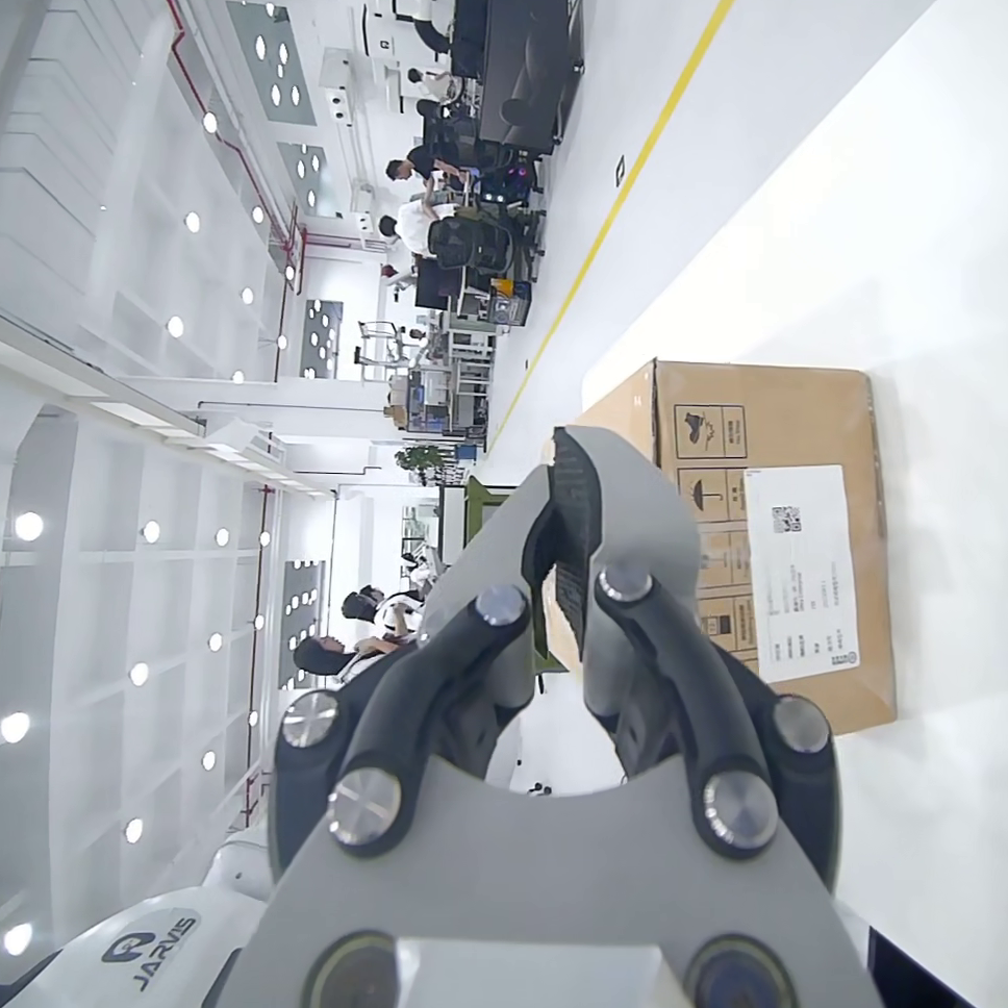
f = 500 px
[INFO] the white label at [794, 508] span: 5 in
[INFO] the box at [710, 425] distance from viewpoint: 12 in
